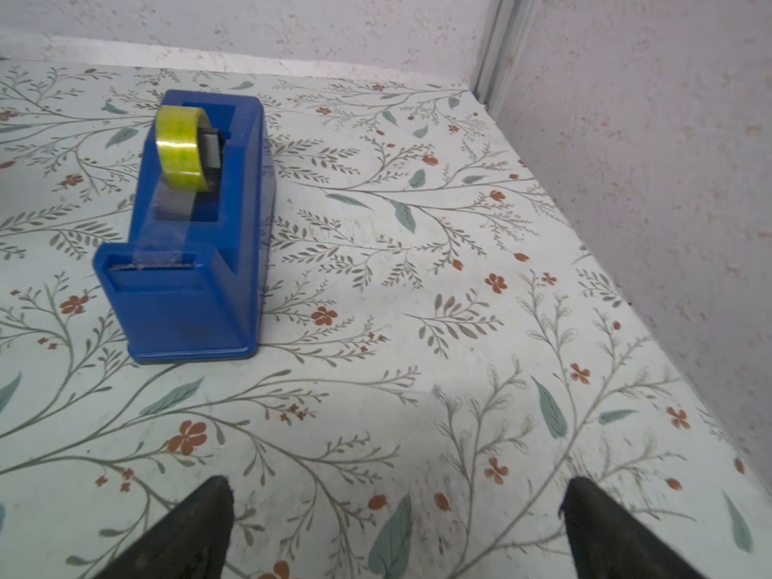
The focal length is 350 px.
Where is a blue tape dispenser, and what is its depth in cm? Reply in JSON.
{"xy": [182, 279], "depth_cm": 14.8}
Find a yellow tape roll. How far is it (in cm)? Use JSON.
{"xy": [179, 121], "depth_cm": 17.7}
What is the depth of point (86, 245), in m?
0.221
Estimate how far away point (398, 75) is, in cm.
47.1
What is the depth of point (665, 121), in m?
0.291
